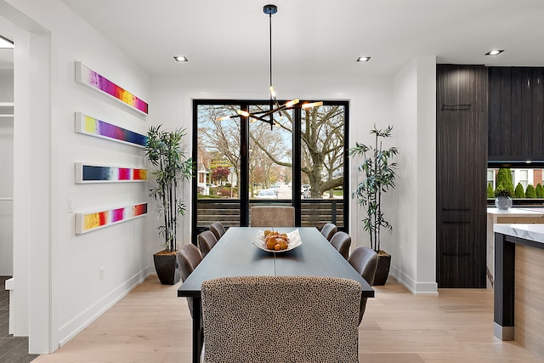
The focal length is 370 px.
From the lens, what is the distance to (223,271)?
2.07 m

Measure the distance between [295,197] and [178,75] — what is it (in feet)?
7.44

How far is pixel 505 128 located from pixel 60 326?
5077 mm

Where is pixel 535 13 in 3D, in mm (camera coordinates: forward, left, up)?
(3096, -2181, 1396)

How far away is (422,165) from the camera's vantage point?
4168 millimetres

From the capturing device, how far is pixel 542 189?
492cm

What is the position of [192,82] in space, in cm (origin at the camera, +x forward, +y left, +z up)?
(499, 106, 132)

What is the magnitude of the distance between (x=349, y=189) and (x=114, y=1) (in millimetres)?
3438

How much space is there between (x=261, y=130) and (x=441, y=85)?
7.56 feet

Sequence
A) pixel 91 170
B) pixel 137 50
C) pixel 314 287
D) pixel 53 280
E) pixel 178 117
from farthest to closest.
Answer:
1. pixel 178 117
2. pixel 137 50
3. pixel 91 170
4. pixel 53 280
5. pixel 314 287

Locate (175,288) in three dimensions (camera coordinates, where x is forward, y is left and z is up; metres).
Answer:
(4.31, 1.11, -1.24)

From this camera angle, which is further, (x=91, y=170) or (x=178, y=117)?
(x=178, y=117)

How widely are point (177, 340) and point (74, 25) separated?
270 cm

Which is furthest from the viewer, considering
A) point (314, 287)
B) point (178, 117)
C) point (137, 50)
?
point (178, 117)

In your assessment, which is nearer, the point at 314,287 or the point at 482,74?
the point at 314,287

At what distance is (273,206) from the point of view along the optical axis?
4.88 metres

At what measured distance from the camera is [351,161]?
16.4 ft

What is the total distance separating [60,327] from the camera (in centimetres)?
285

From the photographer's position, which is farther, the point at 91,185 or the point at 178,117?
the point at 178,117

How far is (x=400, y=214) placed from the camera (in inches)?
183

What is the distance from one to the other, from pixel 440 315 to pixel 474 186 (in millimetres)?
1651

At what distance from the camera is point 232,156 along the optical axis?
203 inches

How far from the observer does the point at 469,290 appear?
4.28m
